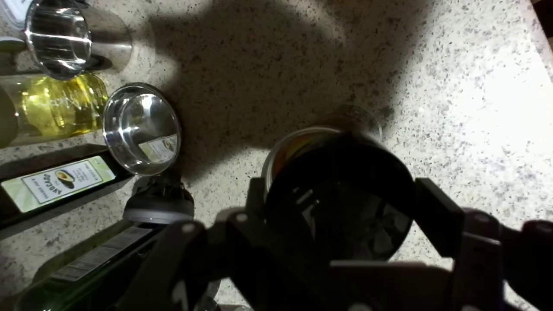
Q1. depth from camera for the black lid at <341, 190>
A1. Around 15.2 centimetres.

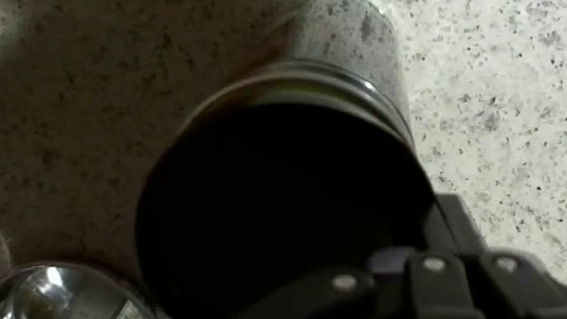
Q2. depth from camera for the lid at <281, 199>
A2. Around 17.0 centimetres.

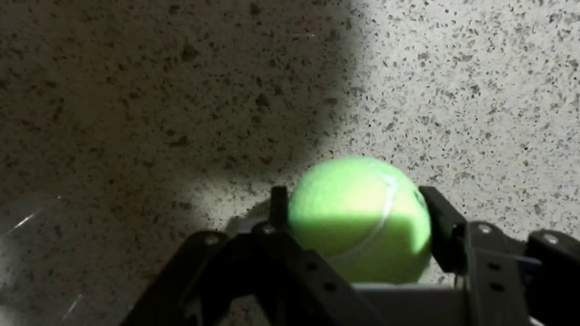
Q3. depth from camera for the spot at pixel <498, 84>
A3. Around 27.4 centimetres.

